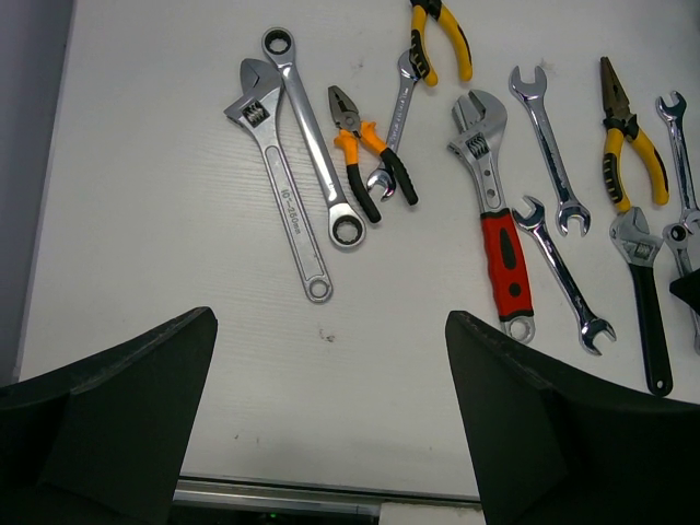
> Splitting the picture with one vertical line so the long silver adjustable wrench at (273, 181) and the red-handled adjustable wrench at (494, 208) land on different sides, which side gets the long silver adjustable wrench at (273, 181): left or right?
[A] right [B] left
B
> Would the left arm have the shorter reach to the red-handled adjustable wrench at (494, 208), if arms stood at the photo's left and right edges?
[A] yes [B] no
B
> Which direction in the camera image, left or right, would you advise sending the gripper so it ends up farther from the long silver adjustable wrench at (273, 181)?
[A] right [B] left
A
